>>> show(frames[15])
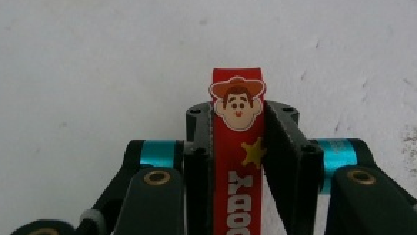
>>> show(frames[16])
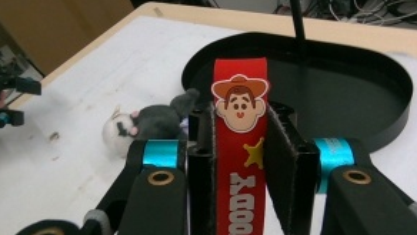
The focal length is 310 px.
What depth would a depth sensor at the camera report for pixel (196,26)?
Approximately 61.2 cm
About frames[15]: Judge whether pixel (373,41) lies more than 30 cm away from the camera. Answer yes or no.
No
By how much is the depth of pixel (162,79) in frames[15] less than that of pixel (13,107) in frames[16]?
47.7 cm
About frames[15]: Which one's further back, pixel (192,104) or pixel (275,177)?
Pixel (192,104)
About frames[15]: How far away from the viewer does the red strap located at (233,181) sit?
Approximately 9.2 cm
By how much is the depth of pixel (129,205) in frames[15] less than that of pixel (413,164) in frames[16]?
22.9 cm
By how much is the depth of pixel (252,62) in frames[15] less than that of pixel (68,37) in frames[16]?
176.5 cm
